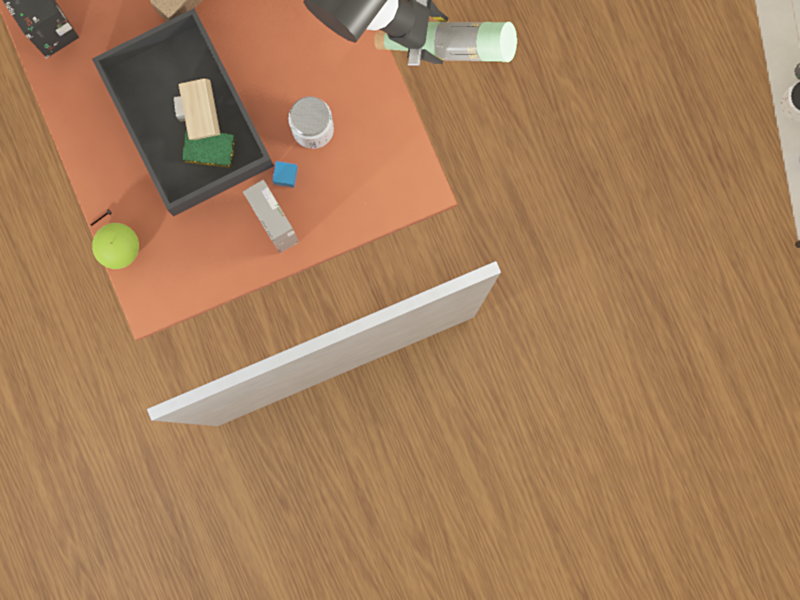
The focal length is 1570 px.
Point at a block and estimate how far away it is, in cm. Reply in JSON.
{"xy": [199, 109], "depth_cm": 271.8}
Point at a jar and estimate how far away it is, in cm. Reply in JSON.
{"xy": [311, 122], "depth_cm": 268.4}
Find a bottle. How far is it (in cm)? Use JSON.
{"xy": [463, 41], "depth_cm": 243.8}
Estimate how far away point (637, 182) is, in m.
3.638
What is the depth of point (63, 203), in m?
3.633
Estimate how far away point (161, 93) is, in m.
2.801
